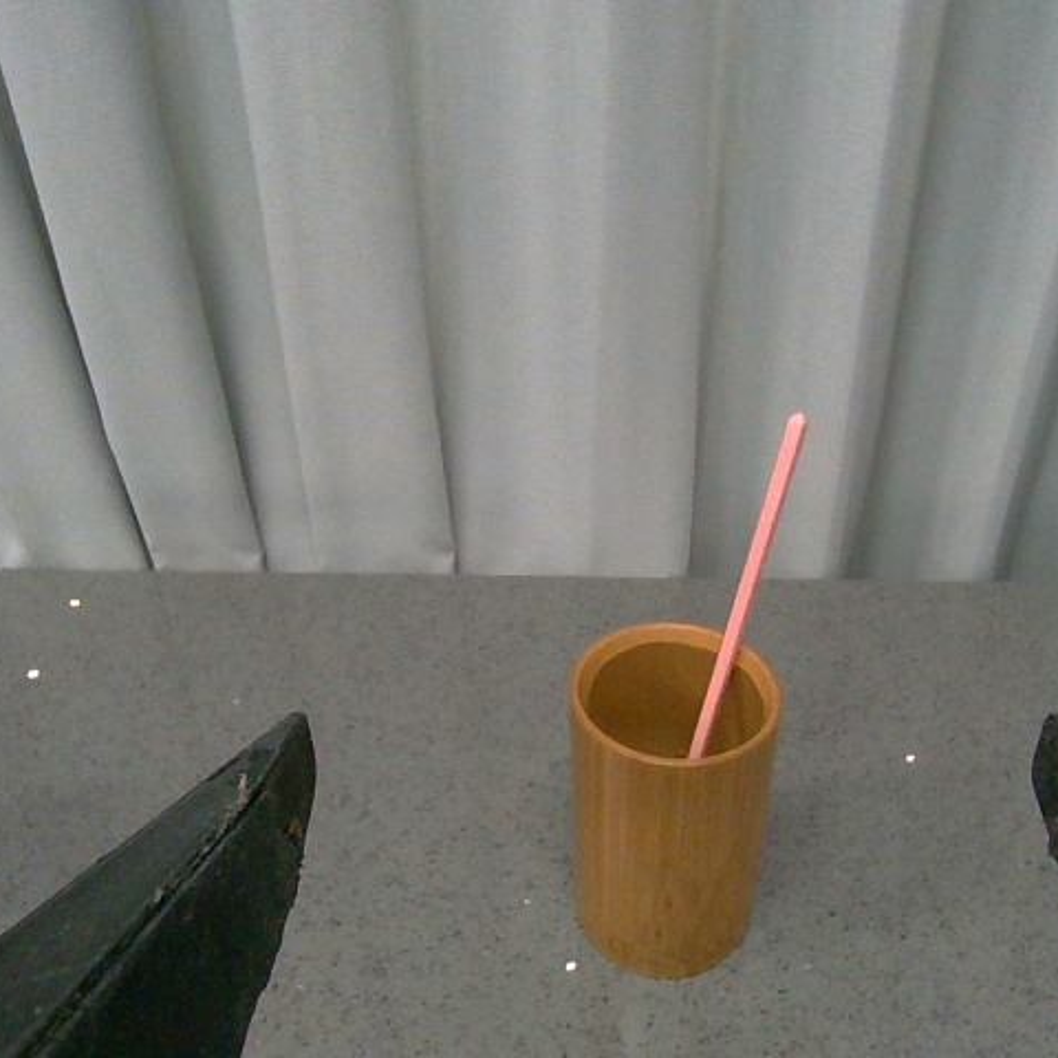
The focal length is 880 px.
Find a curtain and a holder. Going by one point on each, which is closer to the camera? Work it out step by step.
Curtain: at (433, 265), depth ≈ 55.2 cm
Holder: at (673, 805), depth ≈ 31.7 cm
Comparison: 31.7 < 55.2
Answer: holder
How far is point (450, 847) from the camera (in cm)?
43.2
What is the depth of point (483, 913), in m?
0.400
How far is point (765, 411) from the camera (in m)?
0.605
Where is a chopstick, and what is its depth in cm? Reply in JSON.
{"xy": [750, 583], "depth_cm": 34.8}
